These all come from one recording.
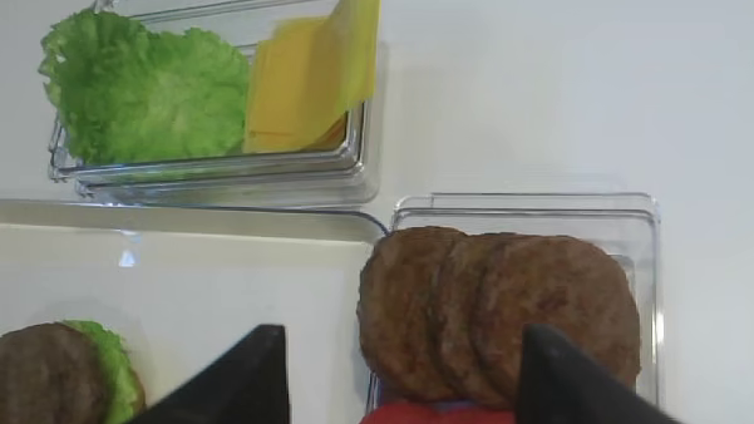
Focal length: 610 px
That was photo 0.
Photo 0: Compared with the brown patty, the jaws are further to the left in the image.
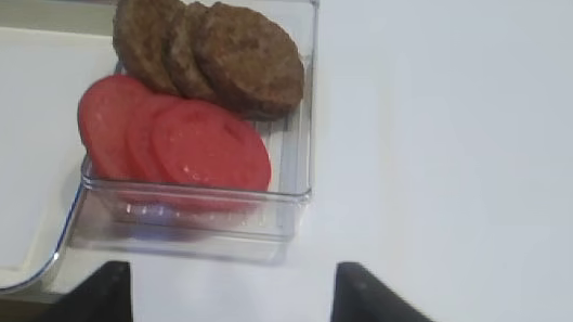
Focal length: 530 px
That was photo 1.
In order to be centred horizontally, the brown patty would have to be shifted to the right.
